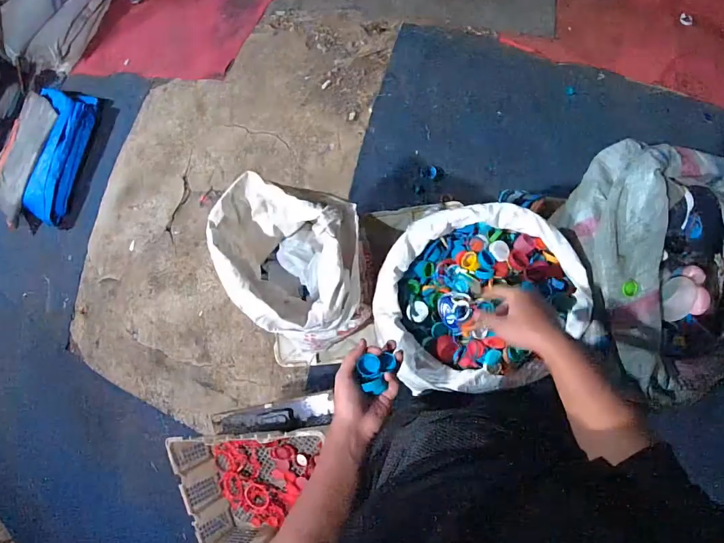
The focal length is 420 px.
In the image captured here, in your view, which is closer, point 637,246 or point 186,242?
point 637,246

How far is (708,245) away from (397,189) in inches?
41.32

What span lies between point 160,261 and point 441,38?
4.961 feet

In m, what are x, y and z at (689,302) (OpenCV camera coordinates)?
(0.633, 0.076, 0.632)

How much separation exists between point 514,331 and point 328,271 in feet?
1.15

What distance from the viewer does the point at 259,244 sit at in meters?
0.92

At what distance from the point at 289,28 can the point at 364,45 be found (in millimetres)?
386

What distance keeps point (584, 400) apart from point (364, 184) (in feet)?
3.94

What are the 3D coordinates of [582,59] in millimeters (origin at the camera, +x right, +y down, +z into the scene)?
(888, -886, 1393)

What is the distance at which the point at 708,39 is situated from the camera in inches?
49.67

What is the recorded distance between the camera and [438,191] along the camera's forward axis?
1.47 metres

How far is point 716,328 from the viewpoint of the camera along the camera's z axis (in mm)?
635

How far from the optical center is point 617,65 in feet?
4.38

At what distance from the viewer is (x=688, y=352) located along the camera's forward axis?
2.087 feet

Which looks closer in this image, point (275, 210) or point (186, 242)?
point (275, 210)

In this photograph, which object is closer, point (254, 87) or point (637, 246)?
point (637, 246)

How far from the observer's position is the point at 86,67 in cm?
181.7

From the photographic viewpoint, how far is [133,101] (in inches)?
66.97

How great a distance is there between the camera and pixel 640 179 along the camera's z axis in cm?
64.7

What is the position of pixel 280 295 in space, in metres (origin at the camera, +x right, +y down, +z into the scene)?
(-0.161, 0.049, 0.808)

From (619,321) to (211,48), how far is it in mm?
1960
